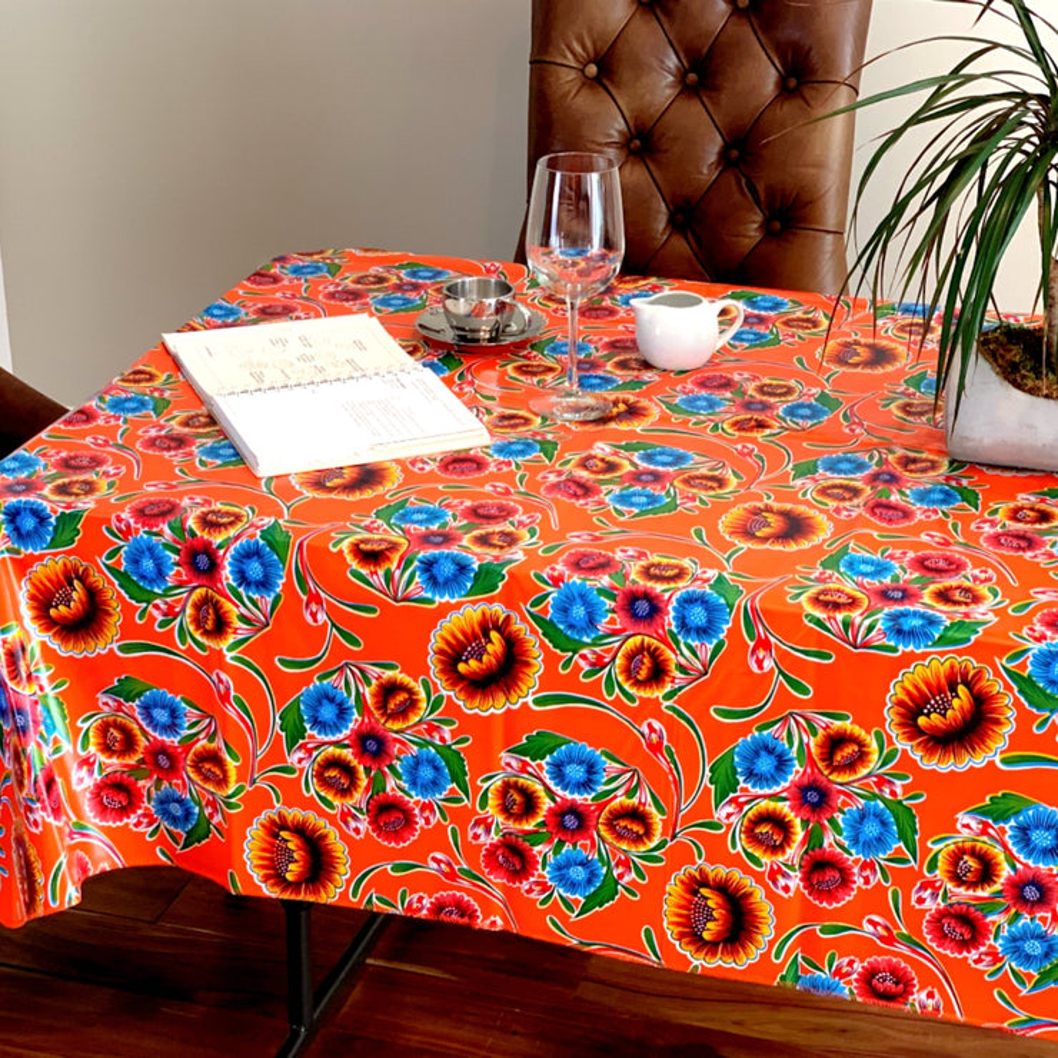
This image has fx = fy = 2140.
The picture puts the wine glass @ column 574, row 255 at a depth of 1.76 m.
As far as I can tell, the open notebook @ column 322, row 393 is 1.80 m from the camera.
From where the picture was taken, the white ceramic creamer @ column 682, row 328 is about 1.88 m away.
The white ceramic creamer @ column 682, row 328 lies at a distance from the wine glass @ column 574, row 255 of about 0.17 m.
